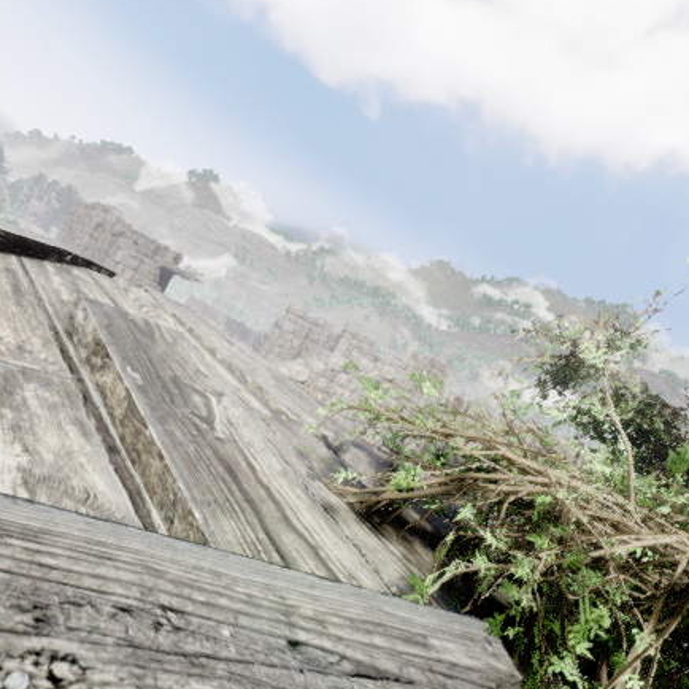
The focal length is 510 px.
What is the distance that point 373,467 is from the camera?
2832 mm

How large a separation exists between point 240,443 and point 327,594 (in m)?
0.84

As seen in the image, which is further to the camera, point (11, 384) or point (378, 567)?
point (11, 384)

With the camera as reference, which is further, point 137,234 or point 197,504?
point 137,234

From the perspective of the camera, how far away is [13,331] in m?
2.40

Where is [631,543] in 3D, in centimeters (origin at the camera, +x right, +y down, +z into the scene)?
(79, 55, 132)

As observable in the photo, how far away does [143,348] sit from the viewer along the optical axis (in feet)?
7.96

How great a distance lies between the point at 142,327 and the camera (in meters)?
2.72

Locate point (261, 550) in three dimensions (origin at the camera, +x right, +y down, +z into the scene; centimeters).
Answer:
(-21, 54, 134)

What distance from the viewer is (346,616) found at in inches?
46.0

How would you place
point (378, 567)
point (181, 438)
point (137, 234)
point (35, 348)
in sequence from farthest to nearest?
1. point (137, 234)
2. point (35, 348)
3. point (181, 438)
4. point (378, 567)

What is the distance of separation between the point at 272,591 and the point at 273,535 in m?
0.30

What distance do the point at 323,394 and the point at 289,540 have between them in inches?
635

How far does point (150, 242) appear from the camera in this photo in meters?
31.7

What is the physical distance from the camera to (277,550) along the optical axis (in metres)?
1.38

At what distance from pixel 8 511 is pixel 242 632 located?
0.50 metres

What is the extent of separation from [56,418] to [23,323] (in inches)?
40.2

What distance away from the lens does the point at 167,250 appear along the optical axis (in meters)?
32.2

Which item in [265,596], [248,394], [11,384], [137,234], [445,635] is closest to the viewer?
[265,596]

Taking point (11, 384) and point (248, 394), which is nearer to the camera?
point (11, 384)

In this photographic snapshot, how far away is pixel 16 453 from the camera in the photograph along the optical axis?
1.48 meters

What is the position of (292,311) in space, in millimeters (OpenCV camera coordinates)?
(-2569, -1617, 26869)

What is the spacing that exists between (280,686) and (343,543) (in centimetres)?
76
